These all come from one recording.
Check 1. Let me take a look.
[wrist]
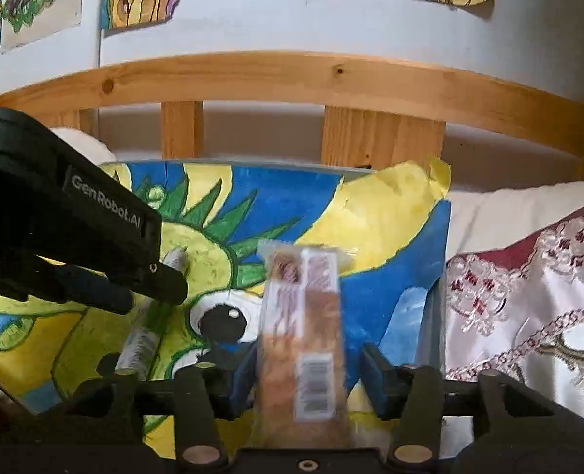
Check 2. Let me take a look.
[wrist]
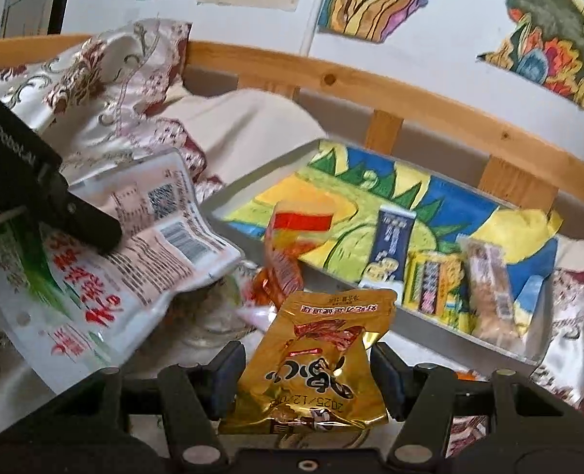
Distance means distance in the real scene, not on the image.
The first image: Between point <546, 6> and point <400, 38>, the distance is 194 mm.
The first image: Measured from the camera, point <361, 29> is 358 mm away.
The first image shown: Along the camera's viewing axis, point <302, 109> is 359 mm out.
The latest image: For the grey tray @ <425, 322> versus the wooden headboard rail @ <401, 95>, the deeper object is the wooden headboard rail.
